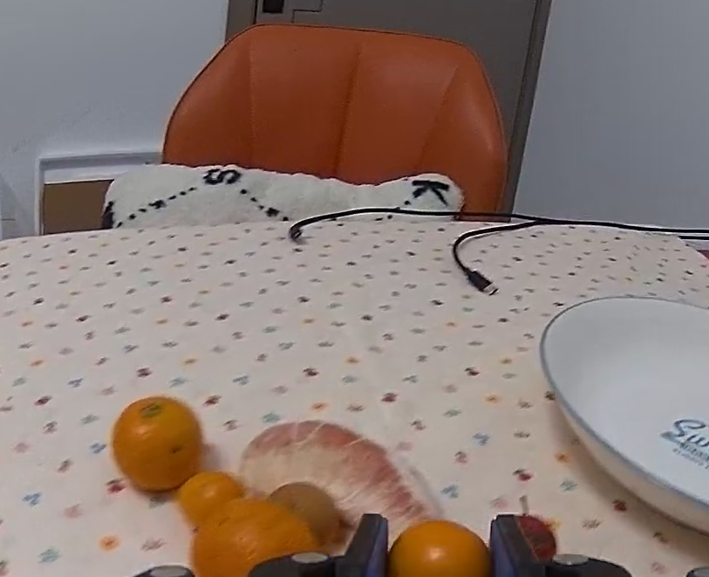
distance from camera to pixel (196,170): 85.0 centimeters
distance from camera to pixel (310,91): 92.4 centimeters
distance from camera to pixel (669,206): 128.7 centimeters
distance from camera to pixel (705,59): 115.2 centimeters
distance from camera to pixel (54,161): 159.5 centimeters
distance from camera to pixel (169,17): 153.1 centimeters
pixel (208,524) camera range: 19.4 centimeters
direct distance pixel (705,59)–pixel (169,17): 126.5 centimeters
